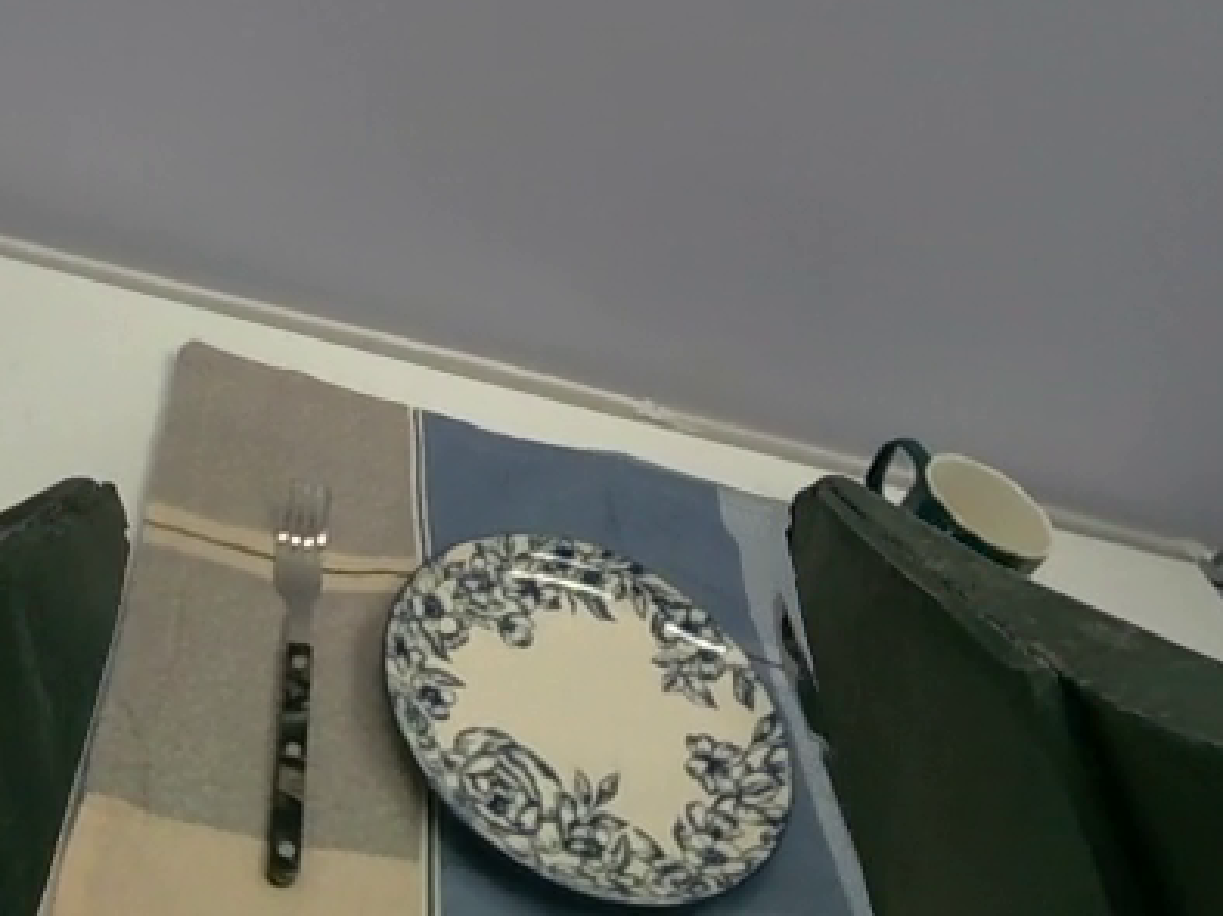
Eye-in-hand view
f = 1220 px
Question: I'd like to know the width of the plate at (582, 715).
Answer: 20.9 centimeters.

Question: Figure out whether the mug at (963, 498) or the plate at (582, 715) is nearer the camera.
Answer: The plate.

